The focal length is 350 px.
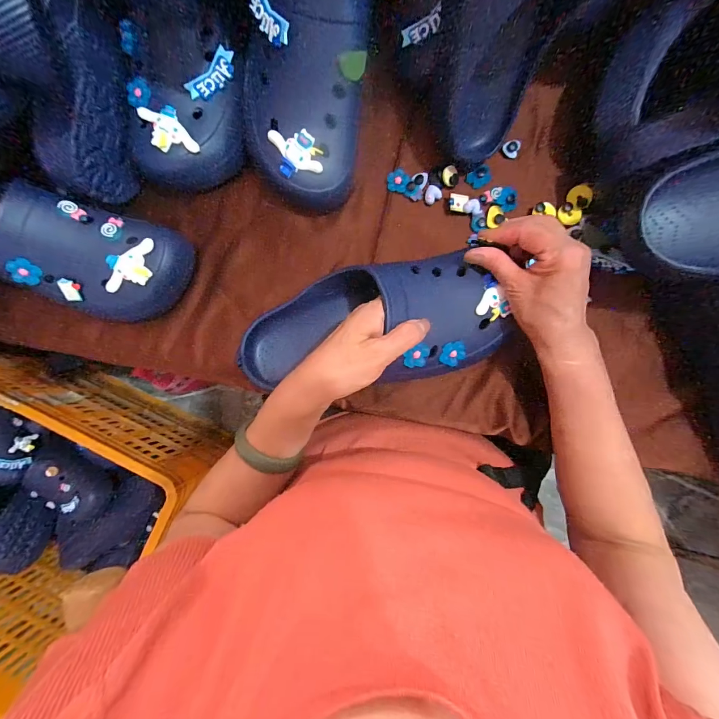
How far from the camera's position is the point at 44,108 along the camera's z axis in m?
0.313

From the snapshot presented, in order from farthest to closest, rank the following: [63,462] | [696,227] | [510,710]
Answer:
1. [63,462]
2. [696,227]
3. [510,710]

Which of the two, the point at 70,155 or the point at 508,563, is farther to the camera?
the point at 70,155

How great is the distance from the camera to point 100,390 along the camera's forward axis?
0.869 meters

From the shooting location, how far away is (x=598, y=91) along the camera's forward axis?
1.133 ft

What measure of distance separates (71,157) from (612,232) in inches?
21.20

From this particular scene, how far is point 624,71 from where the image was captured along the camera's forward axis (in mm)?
326

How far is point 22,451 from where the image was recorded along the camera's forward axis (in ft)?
2.522

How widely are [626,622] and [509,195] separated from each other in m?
0.377

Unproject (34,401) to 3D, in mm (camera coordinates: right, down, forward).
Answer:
(-593, 76, 632)

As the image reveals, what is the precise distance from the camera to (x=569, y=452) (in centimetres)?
31.6

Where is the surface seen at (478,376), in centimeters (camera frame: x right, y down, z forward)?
(12.5, 1.8, 36.4)

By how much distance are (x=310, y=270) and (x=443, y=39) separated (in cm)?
25.6

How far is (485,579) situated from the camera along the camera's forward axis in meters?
0.204

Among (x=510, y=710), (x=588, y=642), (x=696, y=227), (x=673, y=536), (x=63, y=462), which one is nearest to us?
(x=510, y=710)

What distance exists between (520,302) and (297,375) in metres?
0.197

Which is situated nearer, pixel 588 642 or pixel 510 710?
pixel 510 710

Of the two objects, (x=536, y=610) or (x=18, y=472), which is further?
(x=18, y=472)

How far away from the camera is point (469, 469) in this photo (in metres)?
0.332

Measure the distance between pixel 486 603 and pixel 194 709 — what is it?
0.152m

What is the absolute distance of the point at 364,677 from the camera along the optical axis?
6.48 inches

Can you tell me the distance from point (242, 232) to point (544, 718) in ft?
1.467

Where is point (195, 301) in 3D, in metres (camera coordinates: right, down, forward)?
(-0.184, -0.064, 0.388)
